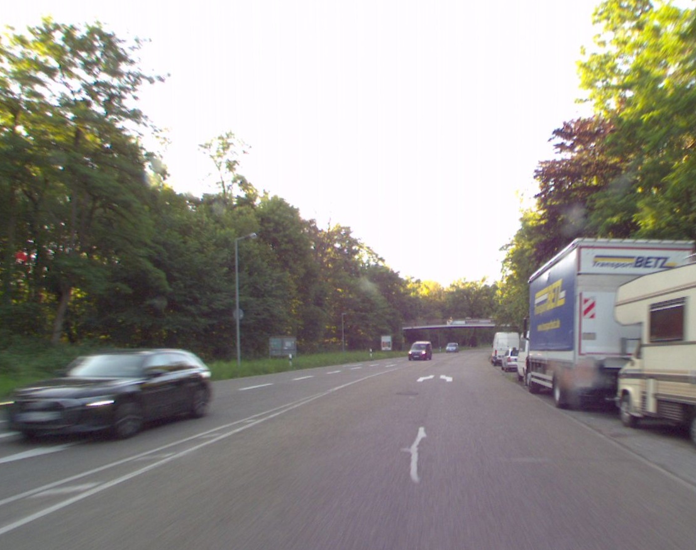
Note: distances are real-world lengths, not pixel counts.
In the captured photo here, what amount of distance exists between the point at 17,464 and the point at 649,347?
31.0ft

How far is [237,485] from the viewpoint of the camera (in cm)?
649

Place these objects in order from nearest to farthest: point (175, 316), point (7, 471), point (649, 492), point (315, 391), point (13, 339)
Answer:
point (649, 492)
point (7, 471)
point (315, 391)
point (13, 339)
point (175, 316)

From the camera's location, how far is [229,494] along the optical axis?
6155mm

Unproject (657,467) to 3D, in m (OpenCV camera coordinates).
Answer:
(3.77, 2.30, 6.80)

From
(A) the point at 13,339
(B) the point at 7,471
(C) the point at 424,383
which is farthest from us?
(A) the point at 13,339

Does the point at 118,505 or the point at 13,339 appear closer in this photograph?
the point at 118,505

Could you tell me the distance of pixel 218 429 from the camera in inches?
437

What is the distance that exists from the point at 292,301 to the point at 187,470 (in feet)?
176

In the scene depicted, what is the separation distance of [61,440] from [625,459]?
28.3 feet

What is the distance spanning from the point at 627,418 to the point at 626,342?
4.77 ft

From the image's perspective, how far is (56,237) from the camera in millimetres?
38751

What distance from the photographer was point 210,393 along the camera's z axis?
45.5 ft

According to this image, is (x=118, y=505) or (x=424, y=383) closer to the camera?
(x=118, y=505)

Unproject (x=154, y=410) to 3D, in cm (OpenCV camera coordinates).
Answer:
(-342, 246, 1137)

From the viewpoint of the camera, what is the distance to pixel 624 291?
11114mm

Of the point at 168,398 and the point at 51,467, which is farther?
the point at 168,398

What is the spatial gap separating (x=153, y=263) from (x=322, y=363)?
13.0m

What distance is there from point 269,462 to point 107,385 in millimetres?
3763

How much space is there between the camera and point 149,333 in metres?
39.8

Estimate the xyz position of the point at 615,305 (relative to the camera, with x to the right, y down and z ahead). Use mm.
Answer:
(5329, 586, 11485)

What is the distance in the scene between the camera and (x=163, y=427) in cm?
1142

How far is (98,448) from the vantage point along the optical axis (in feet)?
30.5
